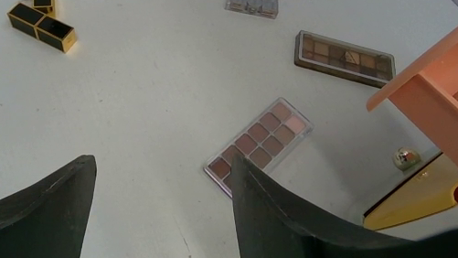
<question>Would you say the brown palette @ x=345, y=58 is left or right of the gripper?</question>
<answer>Right, as far as I can tell.</answer>
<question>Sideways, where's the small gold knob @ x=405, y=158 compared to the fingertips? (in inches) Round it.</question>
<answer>9 in right, approximately.</answer>
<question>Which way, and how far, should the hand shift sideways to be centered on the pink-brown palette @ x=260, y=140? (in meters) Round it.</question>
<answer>Estimate: 0.09 m right.</answer>
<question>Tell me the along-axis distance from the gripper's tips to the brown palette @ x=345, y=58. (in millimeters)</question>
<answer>Approx. 275 mm.</answer>
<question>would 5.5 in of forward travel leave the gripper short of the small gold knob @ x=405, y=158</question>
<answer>No</answer>
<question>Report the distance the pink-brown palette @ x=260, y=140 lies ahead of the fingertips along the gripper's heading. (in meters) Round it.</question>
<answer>About 0.15 m.</answer>
